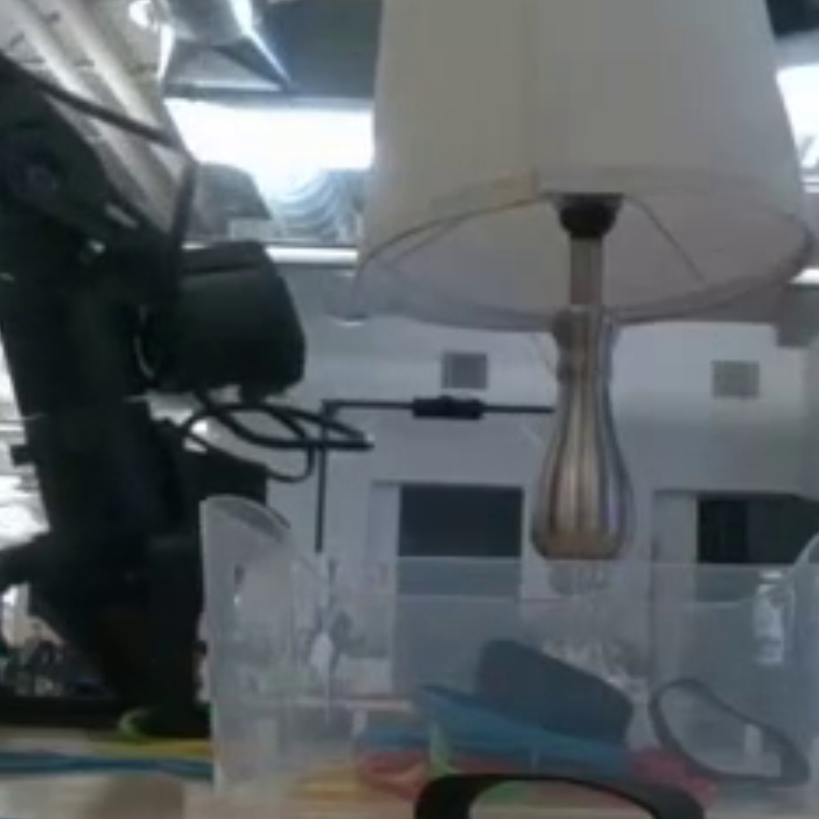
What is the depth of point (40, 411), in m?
0.510
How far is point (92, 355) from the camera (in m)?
0.510
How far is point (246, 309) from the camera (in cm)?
55.0
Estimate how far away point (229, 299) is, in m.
0.546
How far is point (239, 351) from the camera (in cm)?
55.2
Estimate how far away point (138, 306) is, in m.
0.550
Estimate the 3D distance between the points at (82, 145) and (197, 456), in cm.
14.7
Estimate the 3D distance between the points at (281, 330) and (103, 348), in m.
0.086
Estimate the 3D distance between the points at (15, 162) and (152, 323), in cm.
8.8
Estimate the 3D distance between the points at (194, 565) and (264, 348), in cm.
13.7
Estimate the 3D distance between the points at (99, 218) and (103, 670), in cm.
20.9
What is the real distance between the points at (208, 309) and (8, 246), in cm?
8.8
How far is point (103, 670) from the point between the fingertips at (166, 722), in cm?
4.0
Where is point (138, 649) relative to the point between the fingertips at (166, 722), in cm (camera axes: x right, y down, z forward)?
0.1, -3.9, -4.1
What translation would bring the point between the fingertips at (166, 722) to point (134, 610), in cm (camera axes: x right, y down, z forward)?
0.5, -5.7, -5.8
